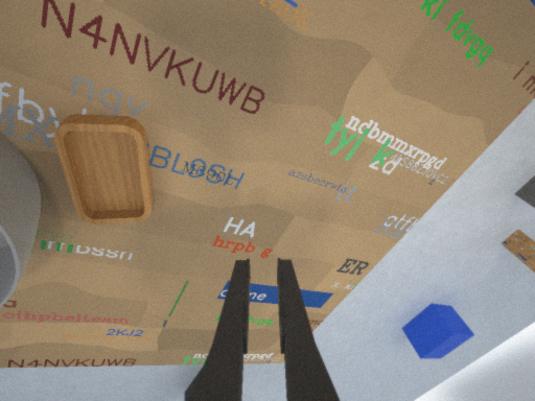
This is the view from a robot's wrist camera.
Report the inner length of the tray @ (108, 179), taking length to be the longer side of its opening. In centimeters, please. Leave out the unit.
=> 6.1
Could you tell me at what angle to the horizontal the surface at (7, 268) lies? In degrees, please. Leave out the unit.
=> 83
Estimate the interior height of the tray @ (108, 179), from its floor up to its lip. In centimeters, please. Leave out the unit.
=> 0.8
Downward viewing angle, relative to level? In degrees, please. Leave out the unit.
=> 49
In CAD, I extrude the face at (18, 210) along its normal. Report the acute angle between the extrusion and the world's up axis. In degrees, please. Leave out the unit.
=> 86
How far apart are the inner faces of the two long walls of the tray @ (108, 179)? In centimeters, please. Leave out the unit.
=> 3.6
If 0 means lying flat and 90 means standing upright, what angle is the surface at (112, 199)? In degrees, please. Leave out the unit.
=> 0
